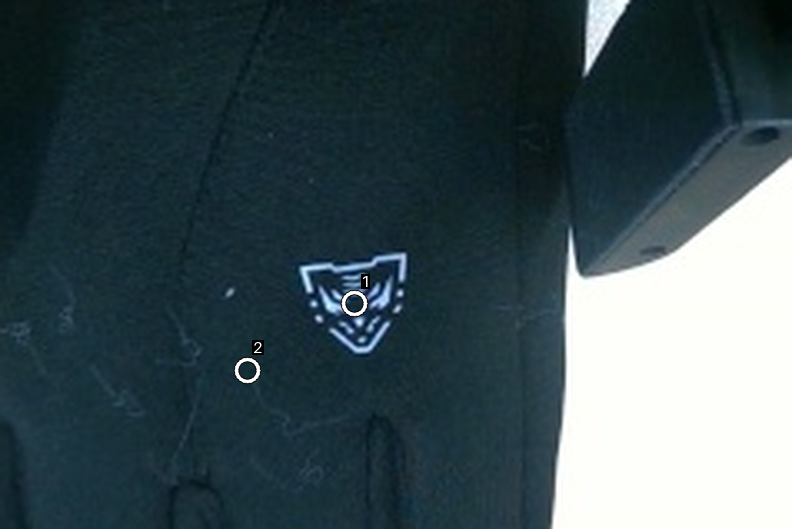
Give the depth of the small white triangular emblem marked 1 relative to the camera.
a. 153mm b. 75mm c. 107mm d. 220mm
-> c. 107mm
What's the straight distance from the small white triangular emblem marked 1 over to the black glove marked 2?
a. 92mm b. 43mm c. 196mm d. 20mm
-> d. 20mm
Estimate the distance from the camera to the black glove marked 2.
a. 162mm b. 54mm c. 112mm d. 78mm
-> c. 112mm
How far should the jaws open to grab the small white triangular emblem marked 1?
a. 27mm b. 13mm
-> b. 13mm
